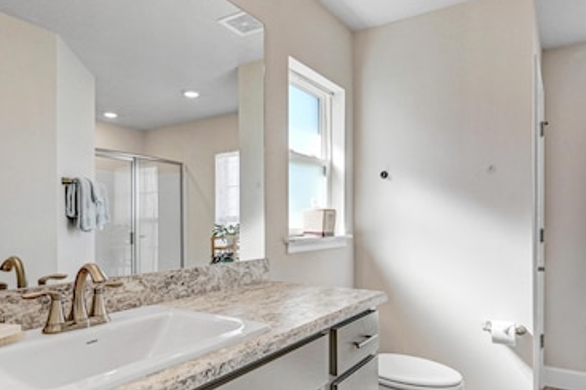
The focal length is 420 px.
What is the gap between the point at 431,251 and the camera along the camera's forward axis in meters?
2.45

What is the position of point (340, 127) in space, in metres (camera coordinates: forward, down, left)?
(2.67, -0.41, -0.30)

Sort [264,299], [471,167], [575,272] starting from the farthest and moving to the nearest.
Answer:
[575,272] → [471,167] → [264,299]

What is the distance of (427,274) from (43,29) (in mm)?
2160

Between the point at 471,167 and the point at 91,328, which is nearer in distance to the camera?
the point at 91,328

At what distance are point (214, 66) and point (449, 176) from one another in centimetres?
146

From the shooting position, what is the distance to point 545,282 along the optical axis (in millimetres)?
2955

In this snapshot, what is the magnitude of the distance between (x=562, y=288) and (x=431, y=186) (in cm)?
136

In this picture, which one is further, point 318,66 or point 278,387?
point 318,66

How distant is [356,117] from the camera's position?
277cm

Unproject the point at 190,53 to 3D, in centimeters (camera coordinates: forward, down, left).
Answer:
(161, -52, 38)

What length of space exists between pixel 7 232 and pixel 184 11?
987mm

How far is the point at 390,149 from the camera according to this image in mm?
2628

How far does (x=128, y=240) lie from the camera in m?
1.32

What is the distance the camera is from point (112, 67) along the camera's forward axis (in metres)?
1.34

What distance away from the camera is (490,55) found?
2338 millimetres

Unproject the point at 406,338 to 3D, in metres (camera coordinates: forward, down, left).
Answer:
(2.49, 0.88, -0.69)

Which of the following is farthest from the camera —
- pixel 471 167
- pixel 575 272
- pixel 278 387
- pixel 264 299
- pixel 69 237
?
pixel 575 272

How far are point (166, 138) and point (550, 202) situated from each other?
9.00 ft

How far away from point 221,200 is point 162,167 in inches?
12.3

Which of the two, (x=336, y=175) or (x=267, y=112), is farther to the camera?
(x=336, y=175)

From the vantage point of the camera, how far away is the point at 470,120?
2379mm

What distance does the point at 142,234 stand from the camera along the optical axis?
1372mm
